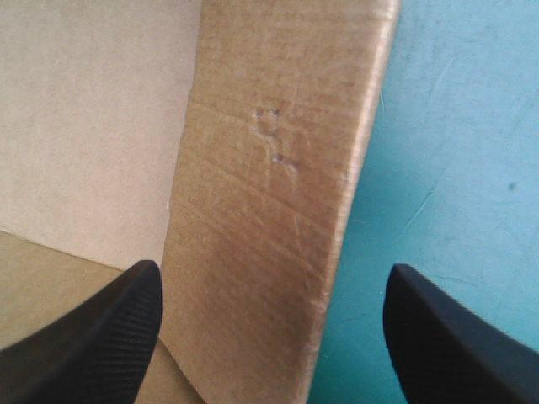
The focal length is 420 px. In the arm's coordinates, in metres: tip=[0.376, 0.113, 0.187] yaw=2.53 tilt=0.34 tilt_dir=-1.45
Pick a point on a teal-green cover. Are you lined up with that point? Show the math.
Teal-green cover: at (459, 126)
Spot straight below the gripper: (315, 220)
Offset right in the image ≈ 0.070 m
Offset up in the image ≈ 0.052 m
Image right, in the arm's axes = (cos(yaw), sin(yaw)) = (cos(2.53), sin(2.53)) = (-0.819, 0.574)
Image up, in the arm's axes = (-sin(yaw), cos(yaw)) = (-0.574, -0.819)
Move = offset right · image right + offset up · image up = 0.070 · (-0.819, 0.574) + 0.052 · (-0.574, -0.819) = (-0.087, -0.002) m
Target = tip + move = (0.376, 0.113) + (-0.087, -0.002) = (0.289, 0.111) m
Length of the move = √((-0.087)² + (-0.002)²) = 0.087 m
Lined up (within 0.02 m)? 0.087 ≥ 0.02, so no
